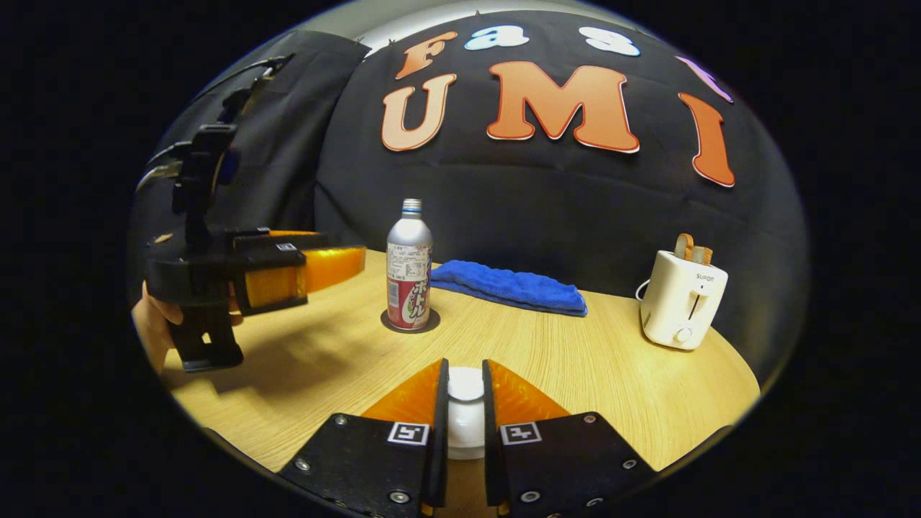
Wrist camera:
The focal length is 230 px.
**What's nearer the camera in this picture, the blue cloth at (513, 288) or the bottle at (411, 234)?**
Should be the bottle.

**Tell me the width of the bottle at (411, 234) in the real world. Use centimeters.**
5.8 centimeters

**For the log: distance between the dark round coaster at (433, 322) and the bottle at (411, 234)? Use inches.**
approx 6.5 inches

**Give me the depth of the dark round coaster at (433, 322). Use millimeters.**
Roughly 354 millimeters.

